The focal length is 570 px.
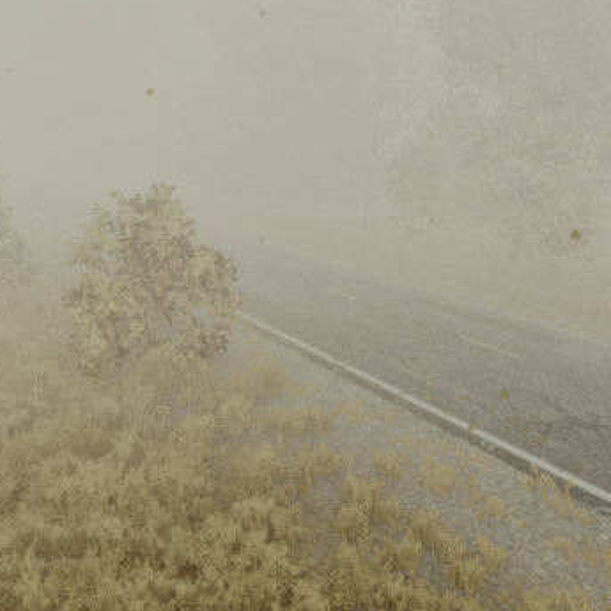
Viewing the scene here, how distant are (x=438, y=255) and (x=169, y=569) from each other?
22.1 m

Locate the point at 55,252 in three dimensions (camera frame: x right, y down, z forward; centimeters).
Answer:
(-844, -183, 1849)

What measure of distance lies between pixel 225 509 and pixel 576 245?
18.1 m

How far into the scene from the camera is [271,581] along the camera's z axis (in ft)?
16.8

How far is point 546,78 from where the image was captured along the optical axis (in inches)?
870

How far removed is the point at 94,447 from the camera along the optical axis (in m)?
8.03

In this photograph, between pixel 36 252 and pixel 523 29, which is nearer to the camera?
pixel 36 252

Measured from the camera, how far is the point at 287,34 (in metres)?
31.6

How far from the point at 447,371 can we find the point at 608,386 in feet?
9.84

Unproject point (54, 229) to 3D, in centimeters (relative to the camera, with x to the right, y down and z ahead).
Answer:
(-1105, -338, 2396)

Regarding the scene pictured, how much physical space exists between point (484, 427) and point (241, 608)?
509 centimetres

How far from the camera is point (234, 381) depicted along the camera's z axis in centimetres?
939

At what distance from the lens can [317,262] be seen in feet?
69.7

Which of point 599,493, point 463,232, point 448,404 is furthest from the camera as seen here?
point 463,232

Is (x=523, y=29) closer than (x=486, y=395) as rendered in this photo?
No

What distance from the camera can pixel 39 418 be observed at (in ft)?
25.8

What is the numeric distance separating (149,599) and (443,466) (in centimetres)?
418

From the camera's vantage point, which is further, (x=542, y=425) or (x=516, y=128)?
(x=516, y=128)

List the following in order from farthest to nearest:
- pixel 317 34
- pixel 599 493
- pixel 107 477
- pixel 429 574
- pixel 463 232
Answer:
pixel 463 232 → pixel 317 34 → pixel 599 493 → pixel 107 477 → pixel 429 574

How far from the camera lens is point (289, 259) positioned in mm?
21191
